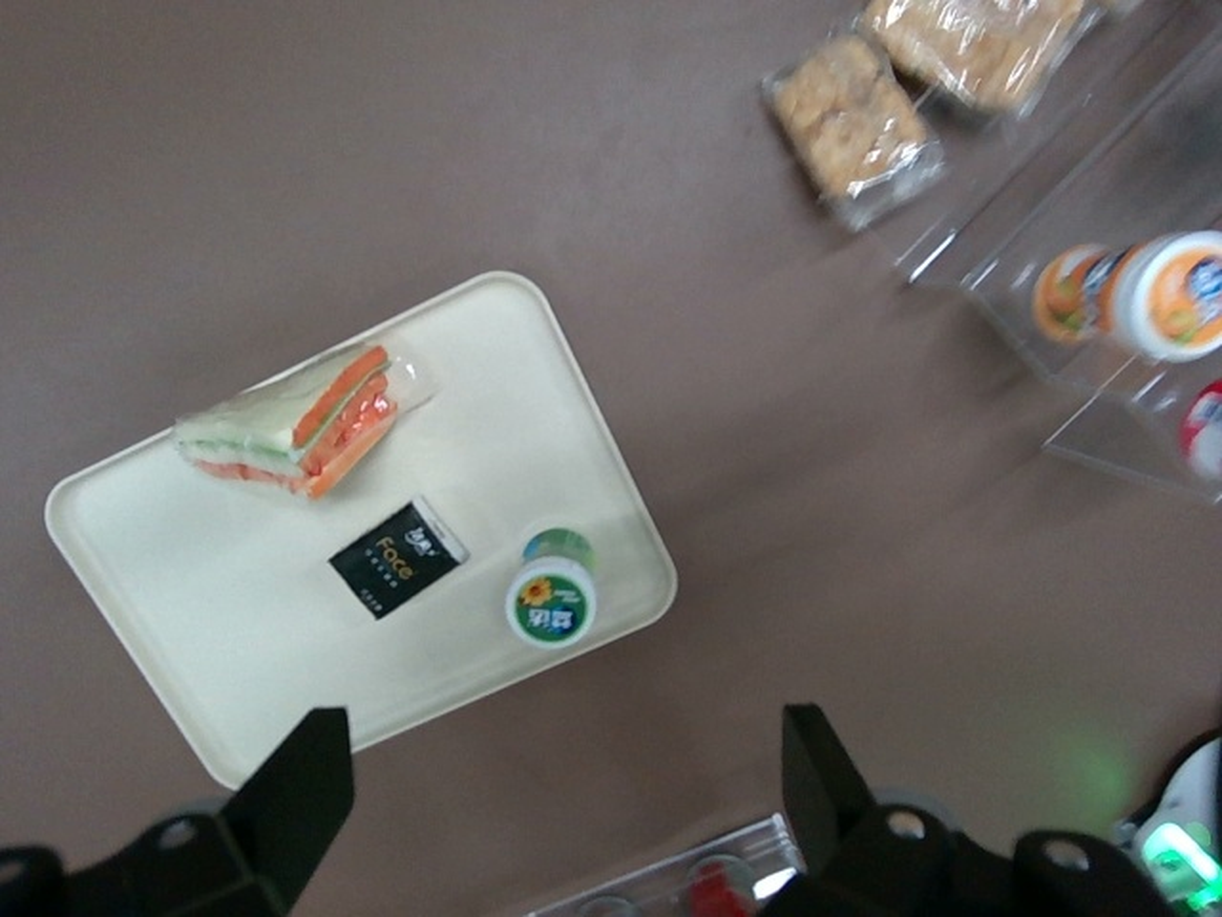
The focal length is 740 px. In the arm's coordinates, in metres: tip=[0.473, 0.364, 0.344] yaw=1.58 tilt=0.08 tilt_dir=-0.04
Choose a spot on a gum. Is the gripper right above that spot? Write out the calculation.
Gum: at (550, 602)
Spot straight below the gripper: (609, 431)
Error right in the image: about -0.035 m
Error up in the image: about -0.090 m
Image right, in the arm's axes = (cos(yaw), sin(yaw)) = (cos(1.58), sin(1.58)) = (-0.009, 1.000)
Image up, in the arm's axes = (-sin(yaw), cos(yaw)) = (-1.000, -0.009)
Move = error right * image right + error up * image up = -0.035 * (-0.009, 1.000) + (-0.090) * (-1.000, -0.009) = (0.090, -0.034) m
Goal = tip + move = (0.473, 0.364) + (0.090, -0.034) = (0.563, 0.330) m
Length of the move = sqrt(0.090^2 + (-0.034)^2) = 0.096 m
Lined up (within 0.02 m)? 0.096 >= 0.02, so no
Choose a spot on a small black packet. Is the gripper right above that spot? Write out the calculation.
Small black packet: at (398, 558)
Spot straight below the gripper: (609, 431)
Error right in the image: about -0.142 m
Error up in the image: about -0.078 m
Image right, in the arm's axes = (cos(yaw), sin(yaw)) = (cos(1.58), sin(1.58)) = (-0.009, 1.000)
Image up, in the arm's axes = (-sin(yaw), cos(yaw)) = (-1.000, -0.009)
Move = error right * image right + error up * image up = -0.142 * (-0.009, 1.000) + (-0.078) * (-1.000, -0.009) = (0.079, -0.141) m
Goal = tip + move = (0.473, 0.364) + (0.079, -0.141) = (0.552, 0.223) m
Length of the move = sqrt(0.079^2 + (-0.141)^2) = 0.162 m
Lined up (within 0.02 m)? 0.162 >= 0.02, so no
